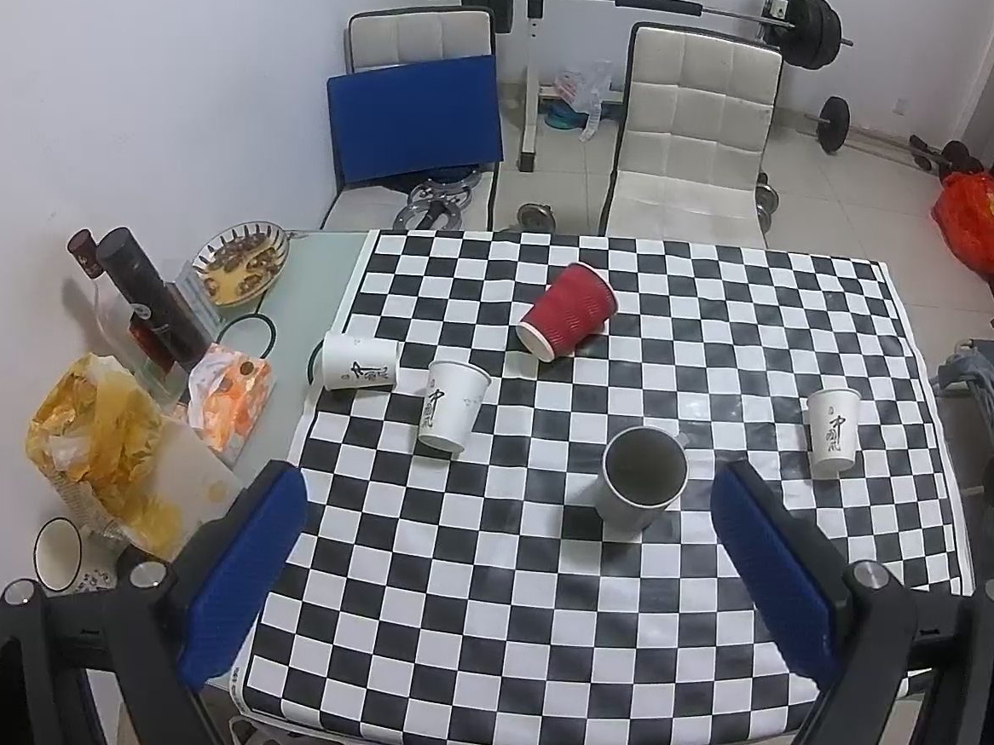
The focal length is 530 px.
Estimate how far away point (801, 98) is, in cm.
223.7
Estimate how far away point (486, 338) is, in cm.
68.7
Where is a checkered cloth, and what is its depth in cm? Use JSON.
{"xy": [448, 603], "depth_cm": 48.1}
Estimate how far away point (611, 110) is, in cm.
230.7
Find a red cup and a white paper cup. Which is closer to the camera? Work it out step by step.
Red cup: pixel (576, 303), depth ≈ 63.2 cm
White paper cup: pixel (458, 388), depth ≈ 57.0 cm
Depths: 57.0 < 63.2
Answer: white paper cup
